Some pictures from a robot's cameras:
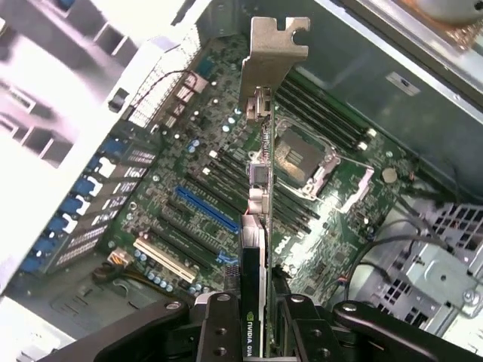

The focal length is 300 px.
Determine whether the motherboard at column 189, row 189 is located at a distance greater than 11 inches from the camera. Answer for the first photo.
yes
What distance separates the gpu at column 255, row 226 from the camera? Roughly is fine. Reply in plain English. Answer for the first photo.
The gpu at column 255, row 226 has a depth from the camera of 6 inches.
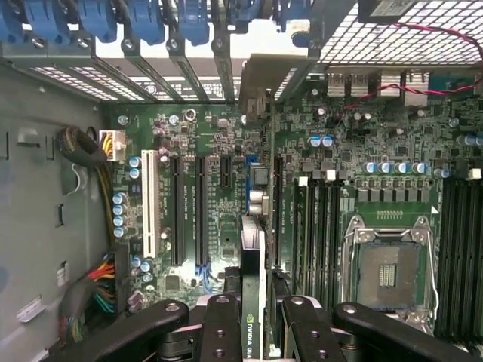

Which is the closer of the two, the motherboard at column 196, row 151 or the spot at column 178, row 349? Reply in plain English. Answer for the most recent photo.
From the camera's viewpoint, the closer of the motherboard at column 196, row 151 and the spot at column 178, row 349 is the spot at column 178, row 349.
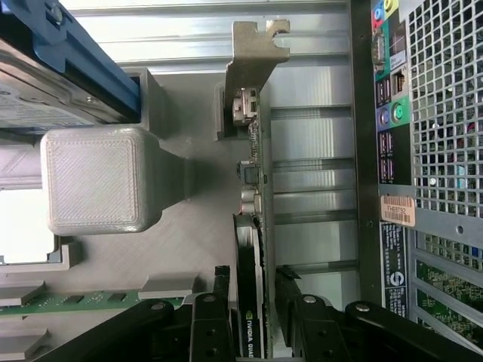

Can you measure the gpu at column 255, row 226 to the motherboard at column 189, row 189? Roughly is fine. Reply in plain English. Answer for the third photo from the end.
The straight-line distance between the gpu at column 255, row 226 and the motherboard at column 189, row 189 is 10 inches.
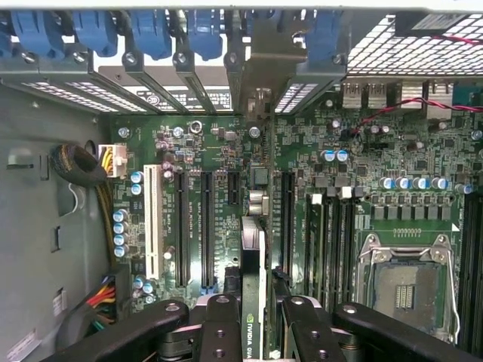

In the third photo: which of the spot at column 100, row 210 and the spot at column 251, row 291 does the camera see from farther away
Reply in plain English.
From the camera's viewpoint, the farther of the spot at column 100, row 210 and the spot at column 251, row 291 is the spot at column 251, row 291.
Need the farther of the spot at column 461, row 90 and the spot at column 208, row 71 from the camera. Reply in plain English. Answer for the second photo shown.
Of the spot at column 461, row 90 and the spot at column 208, row 71, the one farther from the camera is the spot at column 461, row 90.
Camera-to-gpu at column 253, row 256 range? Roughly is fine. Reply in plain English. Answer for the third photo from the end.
The camera depth at the gpu at column 253, row 256 is 5 inches.
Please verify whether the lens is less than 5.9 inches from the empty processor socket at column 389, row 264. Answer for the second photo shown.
no
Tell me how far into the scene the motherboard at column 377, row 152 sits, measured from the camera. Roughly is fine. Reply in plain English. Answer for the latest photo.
The distance between the camera and the motherboard at column 377, row 152 comes out to 9 inches.
